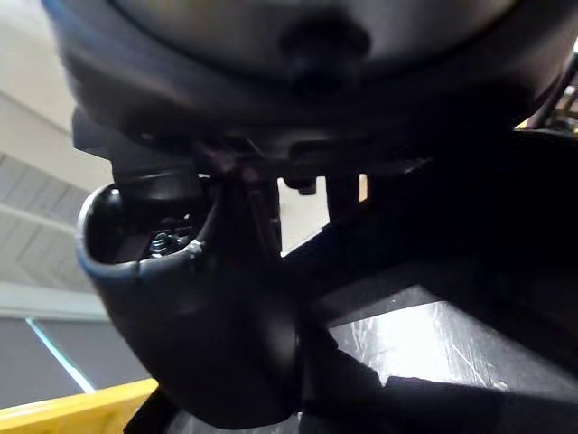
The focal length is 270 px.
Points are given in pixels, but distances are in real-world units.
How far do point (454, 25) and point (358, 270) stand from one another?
0.069 meters

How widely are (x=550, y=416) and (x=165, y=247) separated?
108 millimetres

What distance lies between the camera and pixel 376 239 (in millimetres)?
94

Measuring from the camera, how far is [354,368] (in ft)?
0.281

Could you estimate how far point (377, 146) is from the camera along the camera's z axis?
6.7 centimetres

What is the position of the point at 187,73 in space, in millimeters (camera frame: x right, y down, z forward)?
(-19, -27, 50)

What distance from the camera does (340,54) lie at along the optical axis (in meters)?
0.048

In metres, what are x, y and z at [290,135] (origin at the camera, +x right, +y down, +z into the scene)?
(-0.001, -0.019, 0.060)

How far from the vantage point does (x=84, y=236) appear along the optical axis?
0.202ft

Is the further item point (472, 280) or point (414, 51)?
point (472, 280)

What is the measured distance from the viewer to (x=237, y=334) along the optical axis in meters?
0.061

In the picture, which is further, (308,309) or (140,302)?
(308,309)

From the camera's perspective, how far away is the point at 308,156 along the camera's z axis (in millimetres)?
67

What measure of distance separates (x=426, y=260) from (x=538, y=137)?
48 millimetres

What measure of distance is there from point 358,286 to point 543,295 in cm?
5.5

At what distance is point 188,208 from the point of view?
6.5cm

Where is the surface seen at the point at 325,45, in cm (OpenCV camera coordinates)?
(0.5, -3.0, 4.7)

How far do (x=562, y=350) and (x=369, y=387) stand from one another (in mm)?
59

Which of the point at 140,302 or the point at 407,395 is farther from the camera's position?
the point at 407,395

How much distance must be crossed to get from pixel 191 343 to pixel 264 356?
1.9cm

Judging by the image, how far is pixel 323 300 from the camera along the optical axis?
9.4cm
